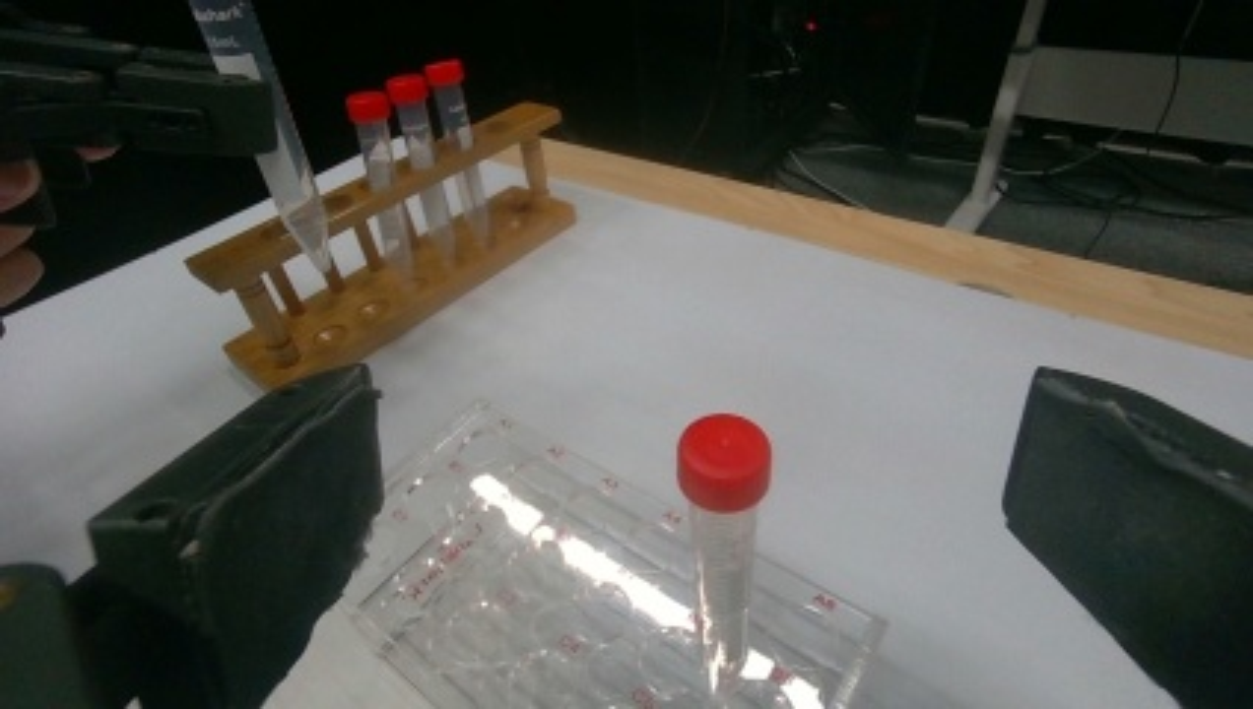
With the gripper fingers opening to 34 mm, is the red cap near x=725, y=444 narrow enough to fit between them?
A. Yes
B. No
A
In the wrist camera image, does the wooden rack near x=314, y=335 need to be moved right or left to be at the red cap near x=725, y=444?
A. left
B. right
B
Is the wooden rack near x=314, y=335 closer to the camera than the red cap near x=725, y=444? Pick closer if so, farther if not.
A. closer
B. farther
B
If the robot picked up the red cap near x=725, y=444, which way would it have to carry it in the image to reach the wooden rack near x=314, y=335, down or up?
A. up
B. down
A
